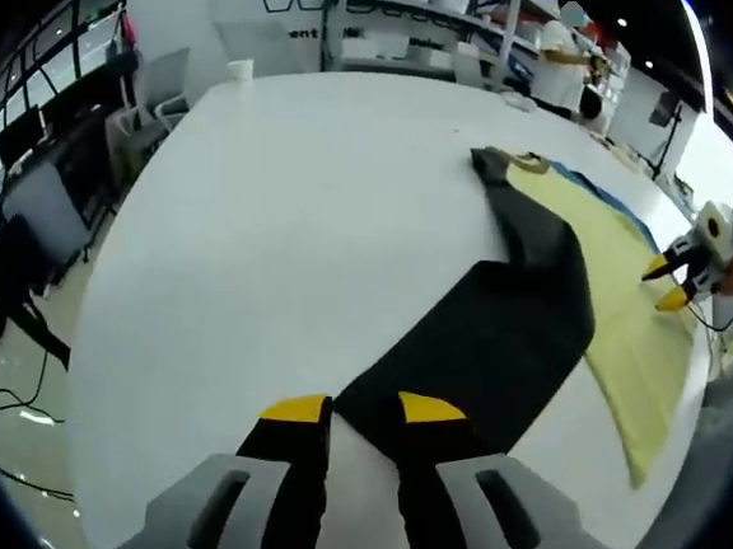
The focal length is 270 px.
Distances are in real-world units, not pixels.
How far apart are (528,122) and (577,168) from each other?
29.4 cm

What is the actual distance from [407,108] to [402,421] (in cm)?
52.7

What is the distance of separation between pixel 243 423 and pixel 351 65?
233.6 centimetres

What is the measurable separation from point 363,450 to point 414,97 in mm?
670

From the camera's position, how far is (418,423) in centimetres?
8.2

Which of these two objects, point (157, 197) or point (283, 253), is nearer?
point (283, 253)

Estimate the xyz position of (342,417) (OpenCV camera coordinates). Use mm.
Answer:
(-11, 70, 119)

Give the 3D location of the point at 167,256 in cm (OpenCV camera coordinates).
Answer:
(-15.8, -1.5, 17.2)

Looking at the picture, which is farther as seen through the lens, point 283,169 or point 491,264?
point 283,169

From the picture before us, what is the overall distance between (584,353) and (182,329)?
0.927 ft

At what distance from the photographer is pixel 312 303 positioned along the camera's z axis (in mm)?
162

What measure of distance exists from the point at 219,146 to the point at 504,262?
14.14 inches

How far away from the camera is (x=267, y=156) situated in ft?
0.897

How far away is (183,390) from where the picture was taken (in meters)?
0.115

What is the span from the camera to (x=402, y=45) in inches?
64.70

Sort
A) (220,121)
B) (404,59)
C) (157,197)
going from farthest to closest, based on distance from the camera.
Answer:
(404,59) → (220,121) → (157,197)

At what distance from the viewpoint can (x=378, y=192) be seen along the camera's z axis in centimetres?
24.2

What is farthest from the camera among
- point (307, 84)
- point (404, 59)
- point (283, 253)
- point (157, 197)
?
point (404, 59)

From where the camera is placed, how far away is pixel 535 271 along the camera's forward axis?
174 millimetres

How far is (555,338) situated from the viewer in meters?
0.151

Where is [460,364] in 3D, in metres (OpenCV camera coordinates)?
(0.053, 0.050, 0.140)

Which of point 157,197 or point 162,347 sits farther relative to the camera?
point 157,197

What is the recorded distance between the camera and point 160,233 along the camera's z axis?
0.187m
